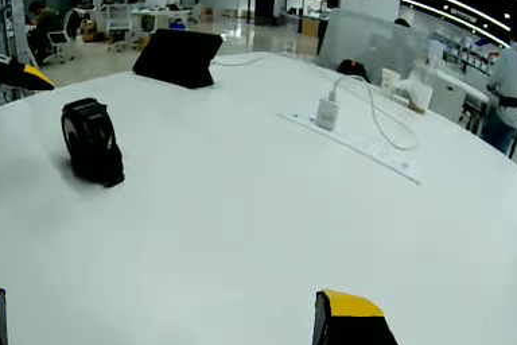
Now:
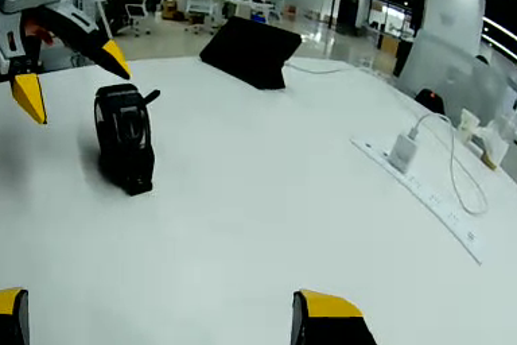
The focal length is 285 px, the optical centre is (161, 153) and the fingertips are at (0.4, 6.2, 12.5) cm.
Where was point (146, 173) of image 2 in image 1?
[118, 166]
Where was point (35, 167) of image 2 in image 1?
[16, 181]
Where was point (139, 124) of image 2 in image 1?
[106, 127]
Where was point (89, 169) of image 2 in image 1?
[64, 174]
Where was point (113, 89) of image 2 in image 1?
[78, 103]
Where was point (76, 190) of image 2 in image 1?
[58, 192]
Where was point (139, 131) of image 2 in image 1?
[106, 133]
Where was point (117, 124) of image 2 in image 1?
[88, 130]
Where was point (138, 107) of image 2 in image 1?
[102, 114]
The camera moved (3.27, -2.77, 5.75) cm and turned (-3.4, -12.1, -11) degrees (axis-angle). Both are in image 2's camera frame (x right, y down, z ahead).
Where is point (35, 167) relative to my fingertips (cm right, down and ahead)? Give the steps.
In image 1: (16, 181)
Lens distortion: too large to triangulate
Depth ≈ 31.0 cm
Right of the camera ≈ -14.6 cm
Down from the camera ≈ 1.7 cm
From the fingertips = (right, down, depth) - fingertips = (-14.6, 1.7, 31.0) - (0.4, 6.2, 12.5) = (-15.0, -4.5, 18.5) cm
Between the fingers? no
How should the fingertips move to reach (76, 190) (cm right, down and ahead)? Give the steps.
In image 1: (58, 192)
Lens distortion: small
Corrected for the turn = (58, 192) rotated by (3.4, 12.1, 11) degrees = (119, 160)
Parallax in x = 119 - 76 = 43 px
Pixels from centre = 119 - 161 = -42 px
Depth = (focal length * move right - pixels from centre * move ahead) / parallax = (285 * 3.27 - (-42) * 5.75) / 43 = (931.95 - (-241.5)) / 43 = 1173.45 / 43 = 27.3 cm
Right of the camera ≈ -8.4 cm
Down from the camera ≈ 3.7 cm
From the fingertips = (right, down, depth) - fingertips = (-8.4, 3.7, 27.3) - (0.4, 6.2, 12.5) = (-8.8, -2.5, 14.8) cm
Between the fingers? no
